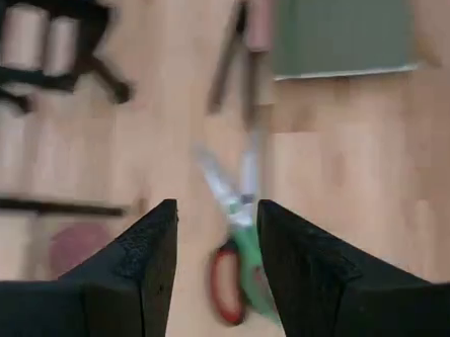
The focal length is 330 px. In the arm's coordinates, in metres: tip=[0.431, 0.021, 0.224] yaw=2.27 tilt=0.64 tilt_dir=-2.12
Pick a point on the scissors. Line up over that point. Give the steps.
Scissors: pixel (240, 247)
Going straight down, the gripper lands at: (254, 234)
Offset right in the image ≈ -0.013 m
Offset up in the image ≈ -0.012 m
Image right, in the arm's axes = (cos(yaw), sin(yaw)) = (cos(2.27), sin(2.27)) = (-0.644, 0.765)
Image up, in the arm's axes = (-sin(yaw), cos(yaw)) = (-0.765, -0.644)
Move = offset right · image right + offset up · image up = -0.013 · (-0.644, 0.765) + (-0.012) · (-0.765, -0.644) = (0.018, -0.002) m
Goal = tip + move = (0.431, 0.021) + (0.018, -0.002) = (0.449, 0.019) m
Distance to move = √(0.018² + (-0.002)²) = 0.018 m
Lined up before moving (within 0.02 m)? 0.018 < 0.02, so yes
